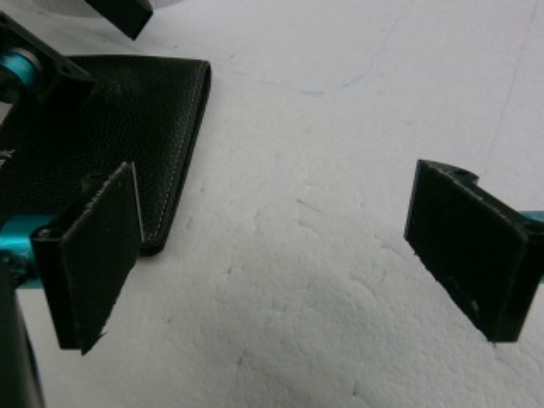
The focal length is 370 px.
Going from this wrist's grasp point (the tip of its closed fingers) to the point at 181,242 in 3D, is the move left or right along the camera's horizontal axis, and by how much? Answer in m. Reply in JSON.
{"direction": "left", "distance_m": 0.037}

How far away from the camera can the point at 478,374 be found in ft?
0.392

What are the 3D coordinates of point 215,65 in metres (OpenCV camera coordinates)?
(-0.033, -0.081, 0.213)

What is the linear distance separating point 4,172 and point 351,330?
6.04 inches

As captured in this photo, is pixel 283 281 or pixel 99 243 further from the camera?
pixel 283 281

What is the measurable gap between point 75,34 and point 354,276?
23.4 cm

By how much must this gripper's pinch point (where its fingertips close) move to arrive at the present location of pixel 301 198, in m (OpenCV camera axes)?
(0.012, -0.009, 0.046)

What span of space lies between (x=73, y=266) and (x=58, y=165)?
100mm

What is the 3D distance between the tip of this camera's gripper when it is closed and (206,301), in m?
0.042

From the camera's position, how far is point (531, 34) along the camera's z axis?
227mm

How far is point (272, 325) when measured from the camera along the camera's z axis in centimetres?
12.8

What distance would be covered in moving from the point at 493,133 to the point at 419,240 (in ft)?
0.359

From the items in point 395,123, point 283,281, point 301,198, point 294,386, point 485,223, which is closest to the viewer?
point 485,223

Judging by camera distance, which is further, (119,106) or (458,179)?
(119,106)

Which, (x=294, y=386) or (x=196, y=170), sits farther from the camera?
(x=196, y=170)

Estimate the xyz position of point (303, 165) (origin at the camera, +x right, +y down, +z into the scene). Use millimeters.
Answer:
(14, -17, 170)

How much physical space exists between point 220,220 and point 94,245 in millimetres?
77

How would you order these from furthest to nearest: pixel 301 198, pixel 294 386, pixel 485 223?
pixel 301 198, pixel 294 386, pixel 485 223

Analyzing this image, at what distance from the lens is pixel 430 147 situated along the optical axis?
0.176 meters

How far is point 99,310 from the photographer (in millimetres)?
80

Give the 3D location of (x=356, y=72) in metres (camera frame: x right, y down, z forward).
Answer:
(0.046, -0.073, 0.208)

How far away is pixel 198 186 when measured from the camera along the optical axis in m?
0.163

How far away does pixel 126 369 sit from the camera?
118 millimetres

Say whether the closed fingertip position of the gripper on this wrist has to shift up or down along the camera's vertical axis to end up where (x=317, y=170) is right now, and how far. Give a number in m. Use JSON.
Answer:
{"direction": "up", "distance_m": 0.021}

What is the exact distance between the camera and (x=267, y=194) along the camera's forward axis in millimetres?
160

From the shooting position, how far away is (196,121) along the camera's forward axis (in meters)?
0.176

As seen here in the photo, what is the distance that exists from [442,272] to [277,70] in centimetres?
15.4
